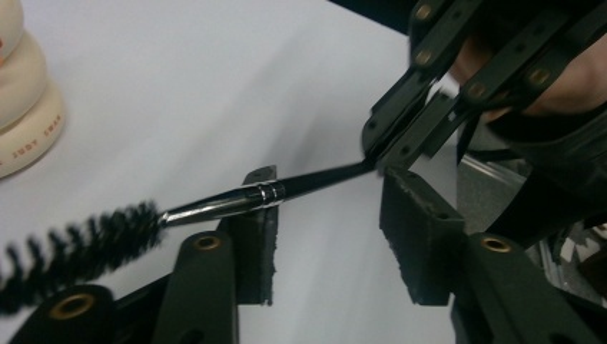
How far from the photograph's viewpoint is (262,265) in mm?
78

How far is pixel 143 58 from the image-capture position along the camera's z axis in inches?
10.91

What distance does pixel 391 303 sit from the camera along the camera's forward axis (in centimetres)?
21.3

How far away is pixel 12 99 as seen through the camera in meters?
0.160

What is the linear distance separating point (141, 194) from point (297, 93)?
17.1 cm

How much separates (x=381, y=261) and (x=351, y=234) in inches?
1.15

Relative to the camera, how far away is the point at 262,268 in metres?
0.079

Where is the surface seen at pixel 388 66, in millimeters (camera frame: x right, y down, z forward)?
(106, -132, 387)

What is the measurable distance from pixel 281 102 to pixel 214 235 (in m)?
0.236

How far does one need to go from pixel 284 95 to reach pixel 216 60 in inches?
2.92

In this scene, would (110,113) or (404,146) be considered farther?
(110,113)

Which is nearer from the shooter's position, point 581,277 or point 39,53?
point 39,53

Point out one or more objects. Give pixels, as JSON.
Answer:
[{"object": "brush", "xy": [216, 201]}]

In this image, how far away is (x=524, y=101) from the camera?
118 millimetres

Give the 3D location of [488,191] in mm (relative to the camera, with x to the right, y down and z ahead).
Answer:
(731, 75, 1220)

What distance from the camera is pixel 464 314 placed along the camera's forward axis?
0.066 meters

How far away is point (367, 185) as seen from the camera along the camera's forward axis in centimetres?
26.7

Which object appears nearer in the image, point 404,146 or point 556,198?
point 404,146
